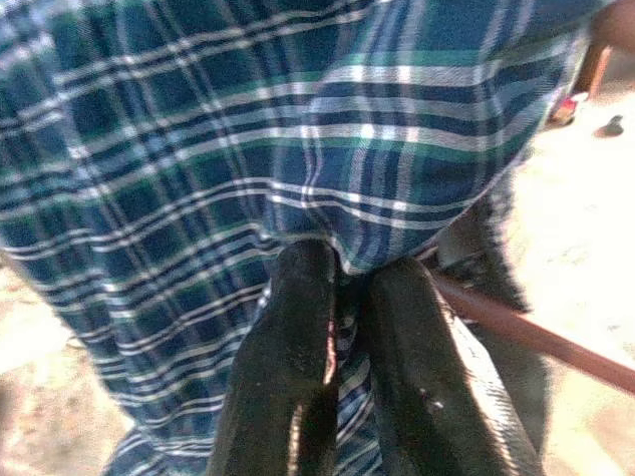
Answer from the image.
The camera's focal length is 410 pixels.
[INFO] camera-to-plaid cloth at (297, 147) distance: 91 mm
[INFO] nearer item, the surface at (163, 128) vs the surface at (449, 160): the surface at (449, 160)
[INFO] closer to camera (the surface at (184, 349) vs the surface at (134, 99)): the surface at (134, 99)
[INFO] range to the surface at (190, 307): 118 mm
[INFO] the surface at (577, 443) camera depth: 816 mm
[INFO] depth to the surface at (389, 275): 72 mm
[INFO] spatial distance the plaid cloth at (297, 147) to the surface at (577, 443): 996 mm
